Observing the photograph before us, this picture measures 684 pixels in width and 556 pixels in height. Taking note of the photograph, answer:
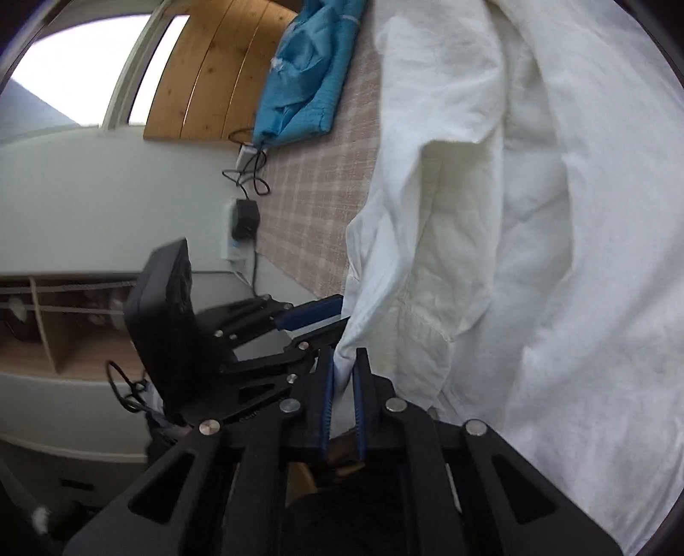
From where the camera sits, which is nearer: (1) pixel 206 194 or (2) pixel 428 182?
(2) pixel 428 182

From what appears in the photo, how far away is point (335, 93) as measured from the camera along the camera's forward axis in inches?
7.88

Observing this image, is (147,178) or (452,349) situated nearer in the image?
(452,349)

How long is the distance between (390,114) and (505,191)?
8.6cm

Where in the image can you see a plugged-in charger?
(245, 218)

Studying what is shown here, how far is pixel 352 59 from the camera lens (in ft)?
0.616

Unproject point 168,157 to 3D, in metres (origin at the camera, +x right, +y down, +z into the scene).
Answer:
(-0.366, -0.272, 0.417)

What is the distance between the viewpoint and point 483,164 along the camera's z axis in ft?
0.320

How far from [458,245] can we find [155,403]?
0.184 metres

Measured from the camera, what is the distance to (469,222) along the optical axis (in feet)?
0.354

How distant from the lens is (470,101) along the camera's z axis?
92 mm

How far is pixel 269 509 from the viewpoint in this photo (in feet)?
0.119

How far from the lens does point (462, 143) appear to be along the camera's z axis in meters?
0.101

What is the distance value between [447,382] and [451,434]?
0.201 feet

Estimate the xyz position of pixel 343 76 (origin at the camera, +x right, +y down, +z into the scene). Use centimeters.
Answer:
(0.0, -20.4, 19.7)

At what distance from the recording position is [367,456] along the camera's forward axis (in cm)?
6.2

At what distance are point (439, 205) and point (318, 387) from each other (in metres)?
0.099
